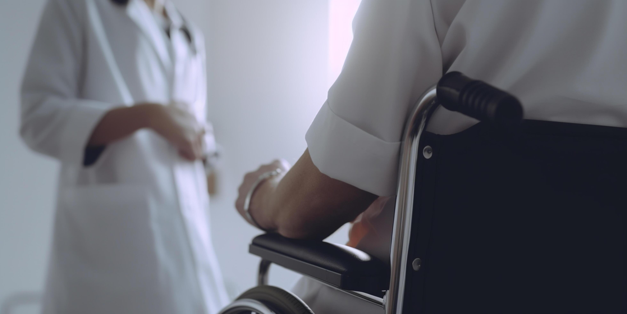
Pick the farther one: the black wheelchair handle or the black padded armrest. The black padded armrest
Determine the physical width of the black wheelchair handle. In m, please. 0.031 m
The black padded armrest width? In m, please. 0.042 m
